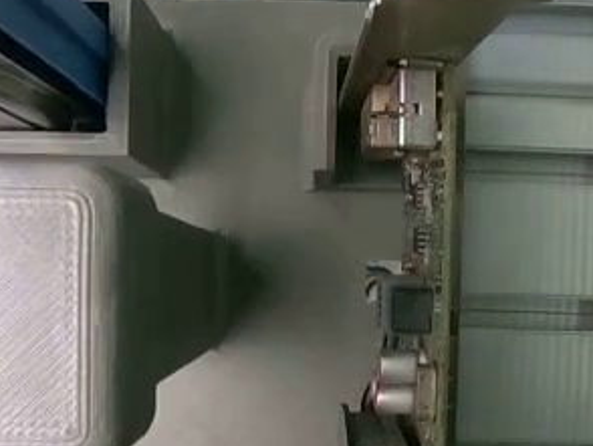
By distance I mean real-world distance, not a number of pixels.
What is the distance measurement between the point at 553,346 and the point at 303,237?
7.5 cm

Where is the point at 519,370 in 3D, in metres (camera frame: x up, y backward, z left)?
(-0.041, -0.214, -0.062)

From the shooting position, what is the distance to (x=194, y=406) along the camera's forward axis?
0.21 m

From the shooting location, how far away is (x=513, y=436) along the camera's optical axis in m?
0.21

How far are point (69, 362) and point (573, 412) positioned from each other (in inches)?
6.96

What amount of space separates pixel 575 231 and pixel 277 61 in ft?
0.31

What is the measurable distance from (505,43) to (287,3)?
0.197 ft

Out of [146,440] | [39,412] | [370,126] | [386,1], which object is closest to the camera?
[39,412]

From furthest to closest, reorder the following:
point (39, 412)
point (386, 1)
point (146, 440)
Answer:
point (146, 440), point (386, 1), point (39, 412)

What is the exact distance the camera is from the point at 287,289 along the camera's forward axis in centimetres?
21.4

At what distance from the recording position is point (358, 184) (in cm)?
21.0

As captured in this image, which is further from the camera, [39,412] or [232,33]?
[232,33]

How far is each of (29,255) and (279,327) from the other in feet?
0.48

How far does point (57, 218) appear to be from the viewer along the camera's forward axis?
71 millimetres

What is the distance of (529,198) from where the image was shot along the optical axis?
0.22 meters

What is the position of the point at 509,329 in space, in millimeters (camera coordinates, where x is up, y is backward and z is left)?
(-30, -215, -59)

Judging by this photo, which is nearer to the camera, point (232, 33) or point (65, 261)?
point (65, 261)

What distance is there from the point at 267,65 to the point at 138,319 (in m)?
0.15

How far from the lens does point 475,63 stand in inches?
8.66

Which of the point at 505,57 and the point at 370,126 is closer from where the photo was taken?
the point at 370,126

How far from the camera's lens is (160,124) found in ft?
0.66

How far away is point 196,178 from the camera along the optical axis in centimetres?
21.7

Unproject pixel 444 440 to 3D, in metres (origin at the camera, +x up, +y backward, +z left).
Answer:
(-0.037, -0.132, -0.025)
